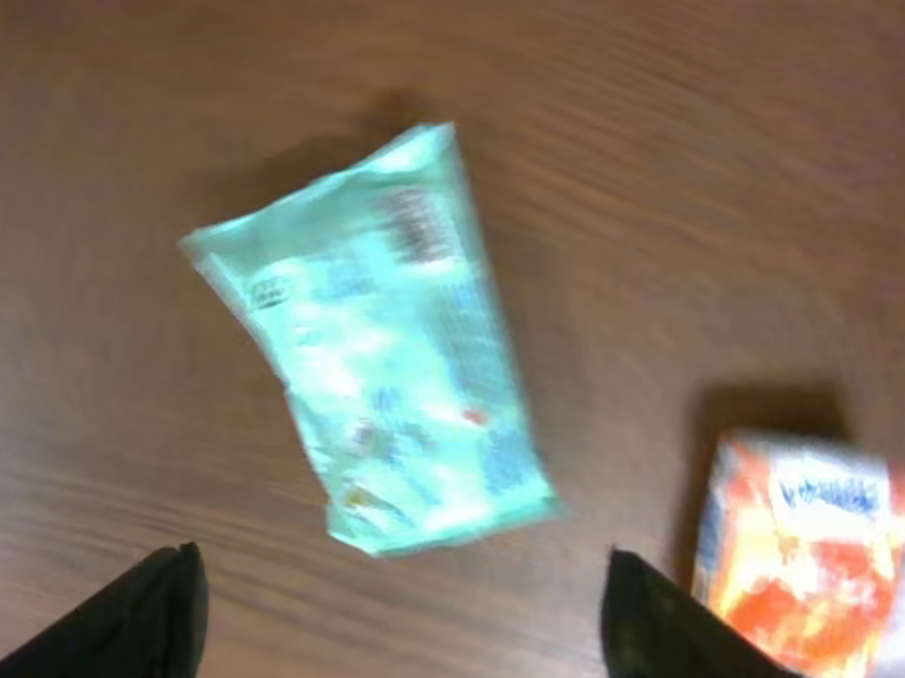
Projected onto the approach axis, the distance from the fingertips to the orange packet seen at 813,505 comes to 9.1 cm.
Centering the tool tip on the green packet seen at 348,274 calls for a sideways translation of 1.1 cm to the left.
Lining my fingers up with the orange packet seen at 813,505 takes a sideways move of 13.4 cm to the right.
Moving straight along its axis, the tool tip reaches the level of the green packet seen at 348,274 after 10.4 cm.
